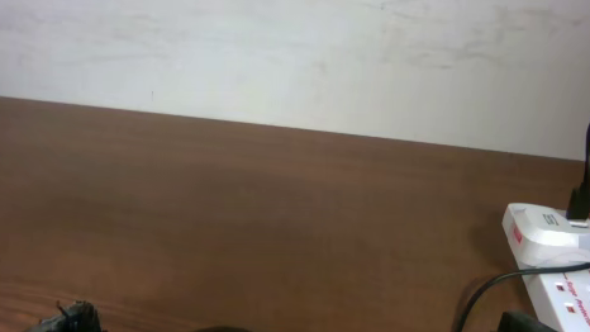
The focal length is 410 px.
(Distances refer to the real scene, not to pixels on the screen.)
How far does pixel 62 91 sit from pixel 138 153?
0.827 feet

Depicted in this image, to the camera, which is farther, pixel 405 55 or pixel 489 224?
pixel 405 55

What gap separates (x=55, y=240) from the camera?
383mm

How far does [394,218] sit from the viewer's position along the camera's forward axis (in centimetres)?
43.5

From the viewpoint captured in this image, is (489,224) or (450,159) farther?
(450,159)

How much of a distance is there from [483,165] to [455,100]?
9.8cm

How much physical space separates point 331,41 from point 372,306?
1.231ft

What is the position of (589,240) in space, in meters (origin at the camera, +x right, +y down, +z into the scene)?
(0.234, 0.059, 0.319)

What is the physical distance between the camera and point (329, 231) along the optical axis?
0.410 metres

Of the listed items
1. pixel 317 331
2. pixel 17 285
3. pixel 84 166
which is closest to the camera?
pixel 317 331

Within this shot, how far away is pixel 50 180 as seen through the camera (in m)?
0.478

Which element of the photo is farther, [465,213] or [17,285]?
[465,213]

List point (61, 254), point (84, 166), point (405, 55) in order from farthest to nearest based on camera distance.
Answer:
point (405, 55) > point (84, 166) > point (61, 254)

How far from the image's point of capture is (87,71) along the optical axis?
66.1 cm

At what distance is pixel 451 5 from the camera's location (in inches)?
20.55

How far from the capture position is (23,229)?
39.5 centimetres

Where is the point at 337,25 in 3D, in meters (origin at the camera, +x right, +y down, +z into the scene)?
(0.058, -0.189, 0.559)

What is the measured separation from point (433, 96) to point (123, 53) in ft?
1.533

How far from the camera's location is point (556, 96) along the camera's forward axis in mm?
546

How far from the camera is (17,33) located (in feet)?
2.145

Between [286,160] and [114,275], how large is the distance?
0.262m

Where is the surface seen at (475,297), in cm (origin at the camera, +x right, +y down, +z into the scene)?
(15.0, 10.9, 33.5)

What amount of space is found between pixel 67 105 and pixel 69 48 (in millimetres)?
95
